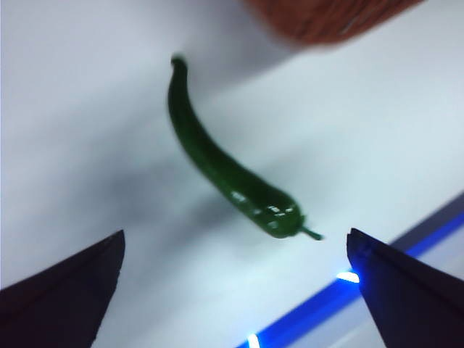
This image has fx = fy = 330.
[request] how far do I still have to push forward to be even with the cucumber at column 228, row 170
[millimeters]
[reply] 103
